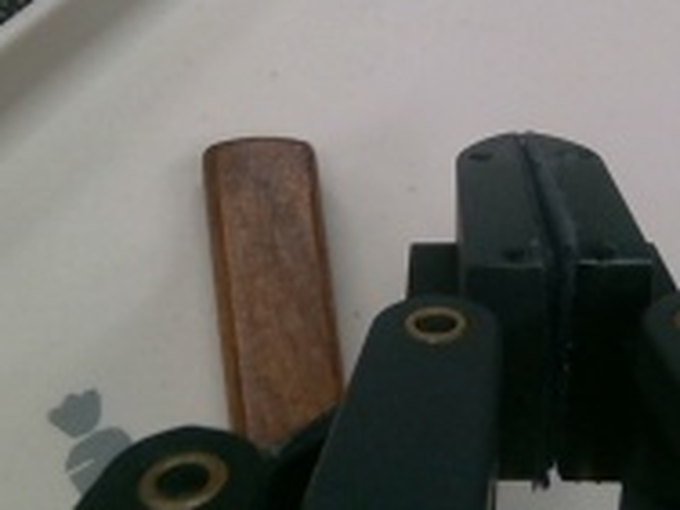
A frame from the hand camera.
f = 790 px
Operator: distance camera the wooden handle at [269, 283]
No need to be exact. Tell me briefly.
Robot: Approximately 111 mm.
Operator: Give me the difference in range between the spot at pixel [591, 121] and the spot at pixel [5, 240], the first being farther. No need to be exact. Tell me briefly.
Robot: Roughly 23 mm farther from the camera.
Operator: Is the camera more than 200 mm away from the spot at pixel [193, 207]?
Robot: Nope
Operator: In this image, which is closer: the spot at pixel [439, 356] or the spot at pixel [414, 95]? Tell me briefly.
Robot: Going with the spot at pixel [439, 356].
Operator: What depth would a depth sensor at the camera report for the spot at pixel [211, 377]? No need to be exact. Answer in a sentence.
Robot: It's roughly 115 mm from the lens.
